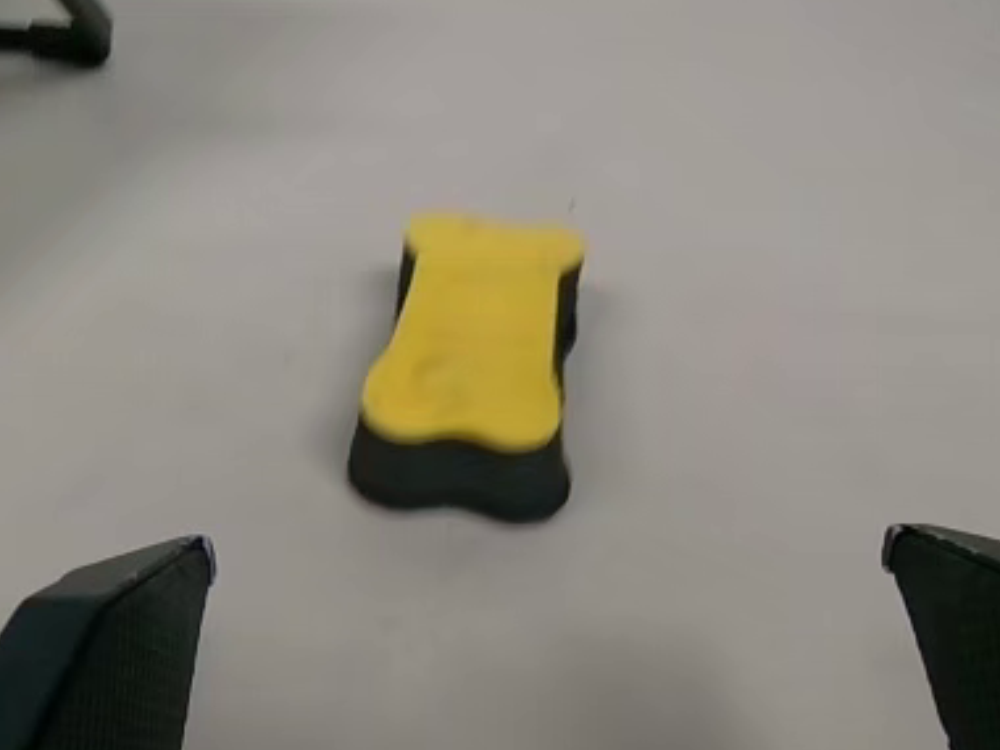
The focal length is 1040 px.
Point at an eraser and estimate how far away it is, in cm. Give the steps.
Location: (469, 364)
Opposite edges: (376, 356), (564, 378)
Size in pixels = √((564 − 376)² + (378 − 356)²) = 189 px
Real size ≈ 3.2 cm
Distance = focal length × real size / size in pixels = 1040 × 3.2 / 189 = 17.6 cm
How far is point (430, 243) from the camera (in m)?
0.194
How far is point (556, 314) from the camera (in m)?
0.183
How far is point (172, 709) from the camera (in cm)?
9.1
